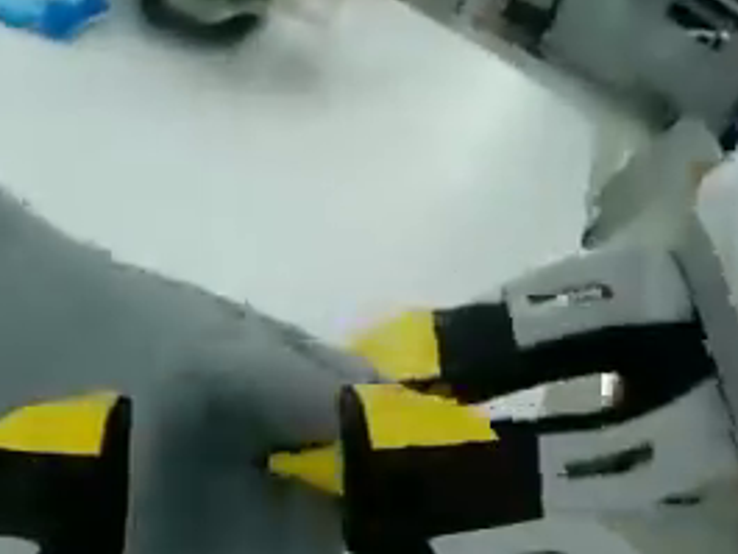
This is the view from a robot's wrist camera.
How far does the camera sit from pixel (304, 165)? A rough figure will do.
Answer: Approximately 52 cm.
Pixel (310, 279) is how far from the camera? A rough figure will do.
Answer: I'd estimate 40 cm.
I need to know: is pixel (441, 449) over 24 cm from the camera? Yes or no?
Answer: no
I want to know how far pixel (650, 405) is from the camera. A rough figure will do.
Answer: 16 cm or so.
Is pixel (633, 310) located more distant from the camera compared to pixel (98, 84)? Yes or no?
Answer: no
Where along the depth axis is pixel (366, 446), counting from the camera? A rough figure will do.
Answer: 10 cm or so.
